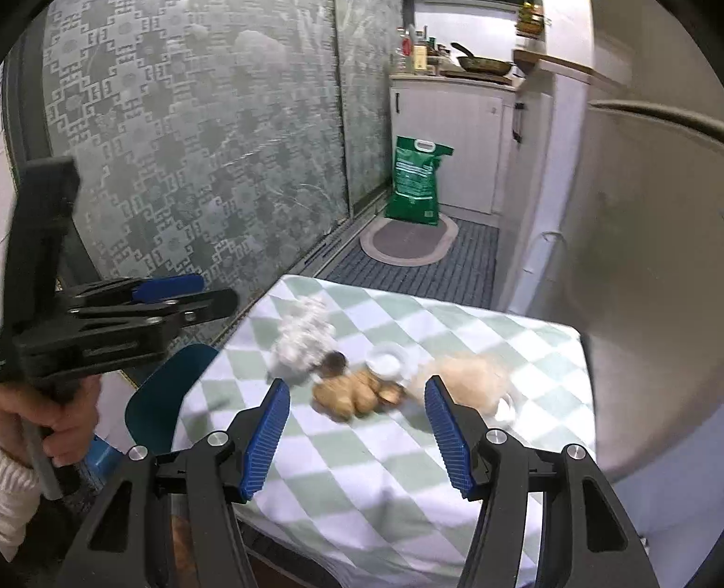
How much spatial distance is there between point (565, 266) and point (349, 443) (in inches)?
15.86

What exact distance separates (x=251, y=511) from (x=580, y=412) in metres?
0.25

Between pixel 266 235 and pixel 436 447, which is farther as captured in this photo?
pixel 266 235

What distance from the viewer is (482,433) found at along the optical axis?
76 mm

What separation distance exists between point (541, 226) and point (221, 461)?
56.2 cm

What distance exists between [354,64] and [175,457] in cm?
127.3

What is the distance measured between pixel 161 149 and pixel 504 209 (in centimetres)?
117.1

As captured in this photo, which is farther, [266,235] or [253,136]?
[266,235]

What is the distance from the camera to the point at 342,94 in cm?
83.6

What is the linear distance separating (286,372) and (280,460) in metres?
0.08

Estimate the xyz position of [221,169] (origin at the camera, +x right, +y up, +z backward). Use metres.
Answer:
(-0.307, 0.279, -0.539)

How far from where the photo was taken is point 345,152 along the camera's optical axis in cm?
97.8

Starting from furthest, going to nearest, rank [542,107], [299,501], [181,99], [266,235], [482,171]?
[482,171]
[266,235]
[181,99]
[542,107]
[299,501]

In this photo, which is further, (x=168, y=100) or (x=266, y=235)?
(x=266, y=235)

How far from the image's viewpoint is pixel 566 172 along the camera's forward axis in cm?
36.6

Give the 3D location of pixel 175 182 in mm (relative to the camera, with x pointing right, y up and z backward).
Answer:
(-360, 222, -442)

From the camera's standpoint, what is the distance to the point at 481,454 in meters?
0.07

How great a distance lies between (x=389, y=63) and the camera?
110.1 cm

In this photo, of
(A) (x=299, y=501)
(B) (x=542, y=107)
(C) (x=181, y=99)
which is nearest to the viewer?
(A) (x=299, y=501)

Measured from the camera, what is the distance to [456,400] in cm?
16.9

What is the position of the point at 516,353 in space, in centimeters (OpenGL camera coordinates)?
(13.0, -4.8, -21.3)

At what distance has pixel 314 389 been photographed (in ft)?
0.64

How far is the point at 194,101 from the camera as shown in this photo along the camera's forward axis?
1.326ft
